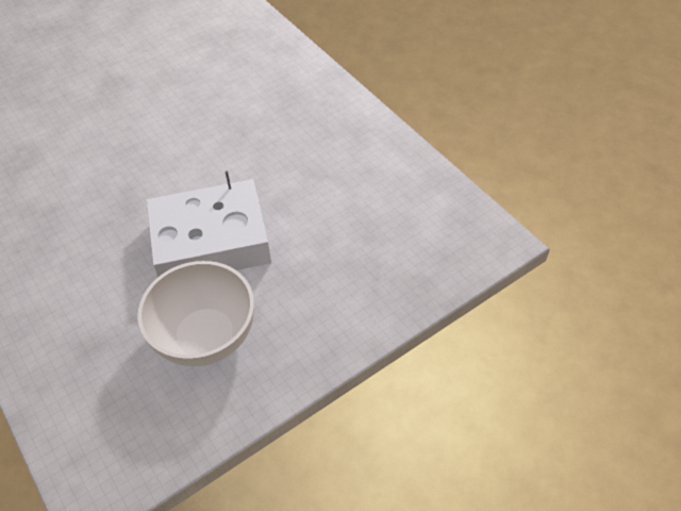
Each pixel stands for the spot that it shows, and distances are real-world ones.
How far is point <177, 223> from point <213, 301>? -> 12.0 cm.
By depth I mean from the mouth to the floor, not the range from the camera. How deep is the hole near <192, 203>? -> 0.5 cm.
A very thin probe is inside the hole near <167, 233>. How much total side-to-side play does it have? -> 2.6 cm.
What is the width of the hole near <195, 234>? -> 2.0 cm.
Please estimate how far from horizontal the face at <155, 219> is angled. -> 0°.
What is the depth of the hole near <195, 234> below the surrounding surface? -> 1.6 cm.
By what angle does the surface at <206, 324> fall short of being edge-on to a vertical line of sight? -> 90°.
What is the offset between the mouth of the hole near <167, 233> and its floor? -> 0.8 cm.
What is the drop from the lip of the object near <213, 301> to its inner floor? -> 5.7 cm.
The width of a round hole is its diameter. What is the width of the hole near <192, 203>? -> 2.1 cm.
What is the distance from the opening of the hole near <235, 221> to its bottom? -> 0.7 cm.
